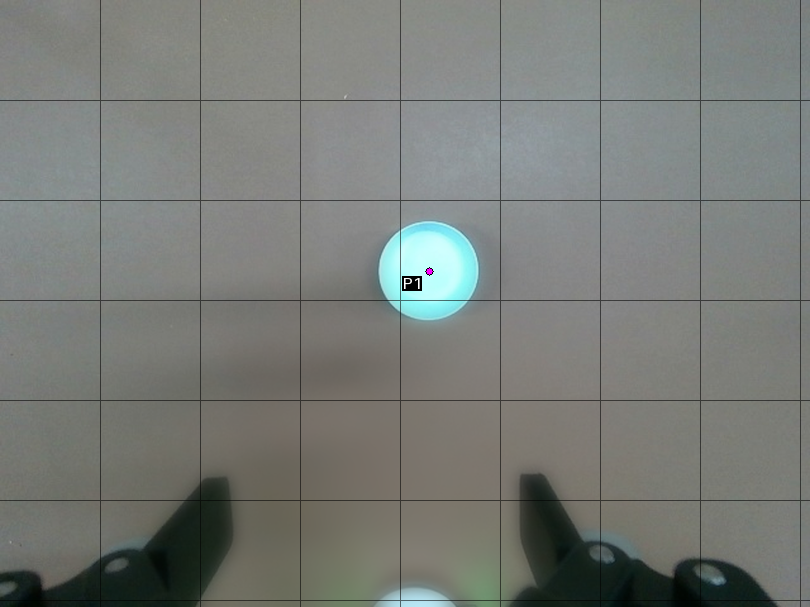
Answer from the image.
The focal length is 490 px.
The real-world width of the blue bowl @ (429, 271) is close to 12 centimeters.
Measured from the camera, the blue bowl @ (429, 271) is 62 centimeters away.
